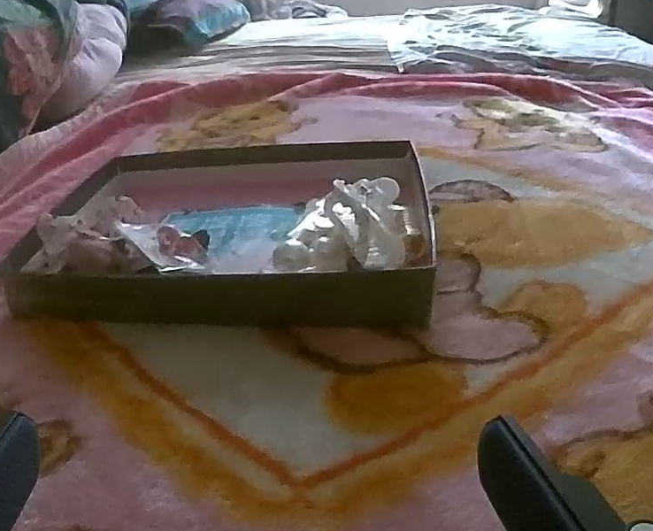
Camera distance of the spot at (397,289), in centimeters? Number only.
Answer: 31.2
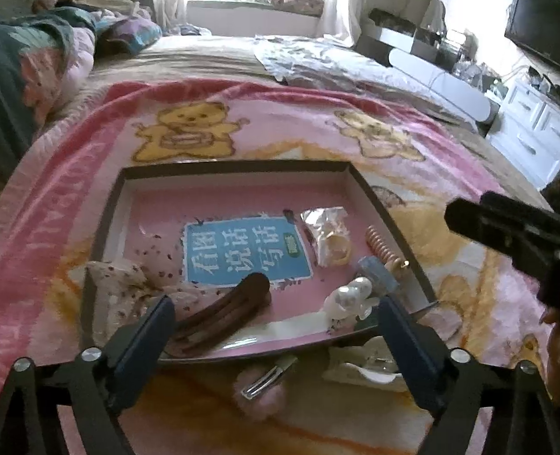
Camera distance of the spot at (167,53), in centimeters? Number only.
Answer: 87.4
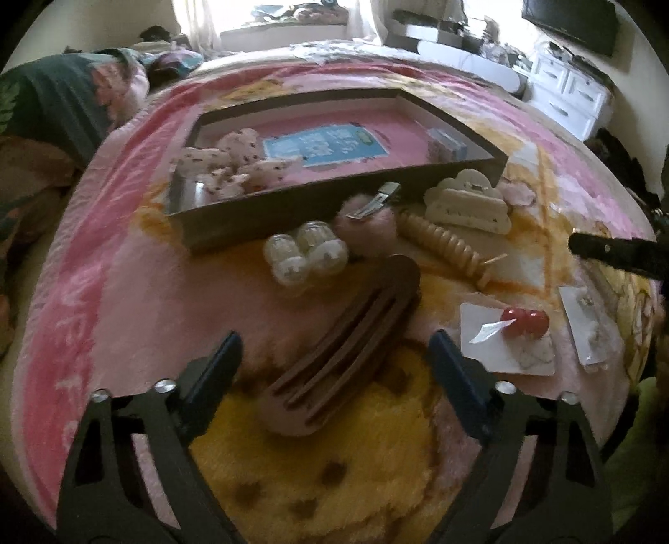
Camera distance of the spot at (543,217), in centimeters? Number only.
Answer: 20.3
